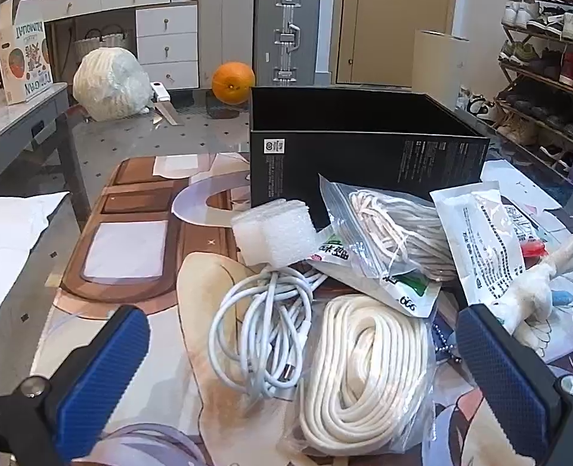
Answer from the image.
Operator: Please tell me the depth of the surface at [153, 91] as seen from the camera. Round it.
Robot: 54 cm
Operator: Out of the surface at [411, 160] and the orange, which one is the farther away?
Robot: the orange
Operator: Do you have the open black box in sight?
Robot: yes
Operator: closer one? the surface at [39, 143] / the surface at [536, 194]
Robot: the surface at [536, 194]
